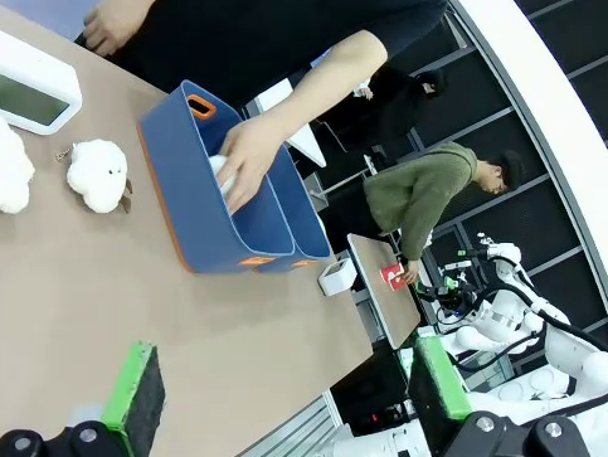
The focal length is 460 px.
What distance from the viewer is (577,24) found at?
3360 millimetres

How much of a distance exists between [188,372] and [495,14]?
13.771 feet

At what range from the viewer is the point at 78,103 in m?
0.42

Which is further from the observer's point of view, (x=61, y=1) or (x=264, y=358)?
(x=61, y=1)

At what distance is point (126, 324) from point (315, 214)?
1.833 ft

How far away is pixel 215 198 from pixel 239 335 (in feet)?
0.69

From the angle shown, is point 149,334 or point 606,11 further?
point 606,11

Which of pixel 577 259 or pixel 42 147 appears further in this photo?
pixel 577 259

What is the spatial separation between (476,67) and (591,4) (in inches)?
54.05

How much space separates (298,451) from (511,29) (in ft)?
12.96

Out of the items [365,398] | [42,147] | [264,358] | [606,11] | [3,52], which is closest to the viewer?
[3,52]

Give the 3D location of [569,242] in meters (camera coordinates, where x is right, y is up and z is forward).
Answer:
(2.293, -0.117, 3.486)

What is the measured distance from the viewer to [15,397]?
0.952 ft

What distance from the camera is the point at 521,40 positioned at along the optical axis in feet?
11.53

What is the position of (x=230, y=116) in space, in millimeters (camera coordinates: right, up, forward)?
(-128, 198, 783)

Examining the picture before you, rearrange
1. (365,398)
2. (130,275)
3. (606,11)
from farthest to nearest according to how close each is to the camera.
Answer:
(606,11)
(365,398)
(130,275)

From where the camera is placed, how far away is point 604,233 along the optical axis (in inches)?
127.03

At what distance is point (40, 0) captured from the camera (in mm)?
1943

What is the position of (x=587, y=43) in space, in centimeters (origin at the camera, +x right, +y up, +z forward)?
(256.9, 166.3, 333.2)

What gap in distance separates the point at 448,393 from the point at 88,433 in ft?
0.30

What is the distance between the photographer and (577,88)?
11.062 feet

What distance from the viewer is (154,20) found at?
2.532ft

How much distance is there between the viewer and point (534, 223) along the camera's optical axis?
3.61 m
